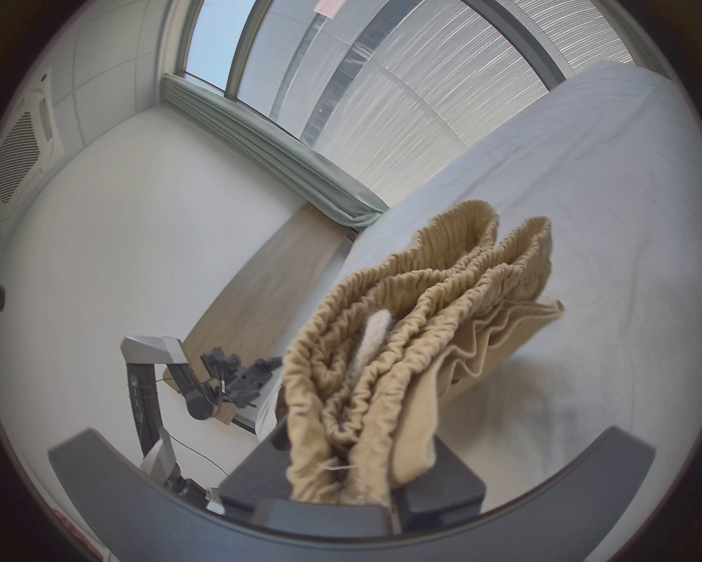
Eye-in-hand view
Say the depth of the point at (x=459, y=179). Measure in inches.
24.3 inches.

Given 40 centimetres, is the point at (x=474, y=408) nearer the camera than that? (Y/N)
Y.

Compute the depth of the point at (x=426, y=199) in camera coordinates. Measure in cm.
77.6 centimetres.

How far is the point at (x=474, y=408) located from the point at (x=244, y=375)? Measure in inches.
15.4 inches.

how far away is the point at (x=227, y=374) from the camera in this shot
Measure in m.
0.316 metres.

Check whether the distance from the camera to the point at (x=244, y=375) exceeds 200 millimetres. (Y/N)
Y.

